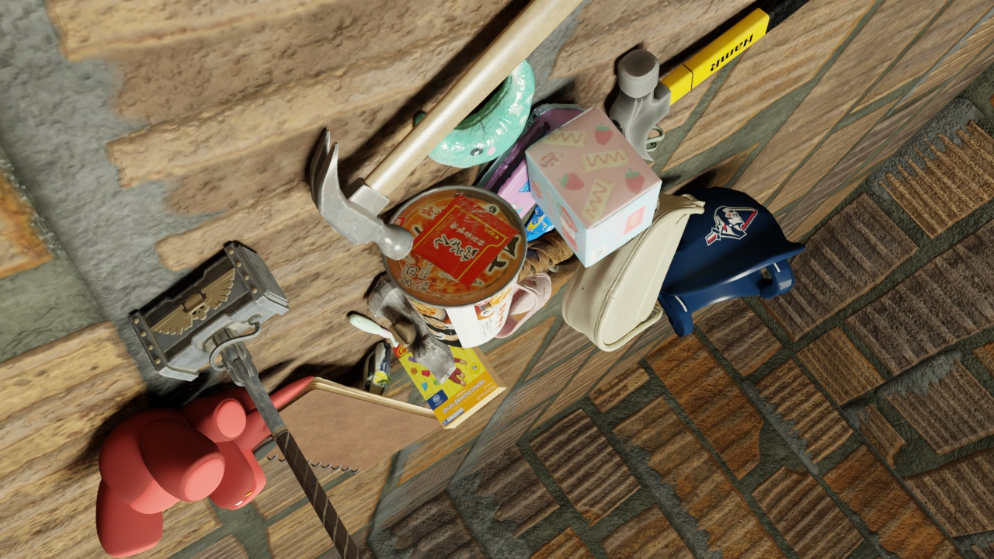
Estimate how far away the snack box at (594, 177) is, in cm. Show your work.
Edges: (552, 131), (633, 238)
Real size across the view ≈ 11.9 cm
Size in pixels = sqrt((633 - 552)^2 + (238 - 131)^2) = 134 px
Focal length ≈ 710 px
Depth = focal length * real size / size in pixels = 710 * 11.9 / 134 = 63.1 cm
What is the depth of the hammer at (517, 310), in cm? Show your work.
Edges: (394, 339), (558, 234)
Real size across the view ≈ 22.5 cm
Size in pixels = sqrt((558 - 394)^2 + (339 - 234)^2) = 195 px
Depth = focal length * real size / size in pixels = 710 * 22.5 / 195 = 81.9 cm
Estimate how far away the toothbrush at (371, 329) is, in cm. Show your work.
Edges: (347, 317), (399, 343)
Real size across the view ≈ 6.7 cm
Size in pixels = sqrt((399 - 347)^2 + (343 - 317)^2) = 58 px
Depth = focal length * real size / size in pixels = 710 * 6.7 / 58 = 82.0 cm
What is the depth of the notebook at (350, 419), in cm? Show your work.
Edges: (280, 404), (413, 441)
Real size across the view ≈ 17.2 cm
Size in pixels = sqrt((413 - 280)^2 + (441 - 404)^2) = 138 px
Depth = focal length * real size / size in pixels = 710 * 17.2 / 138 = 88.5 cm
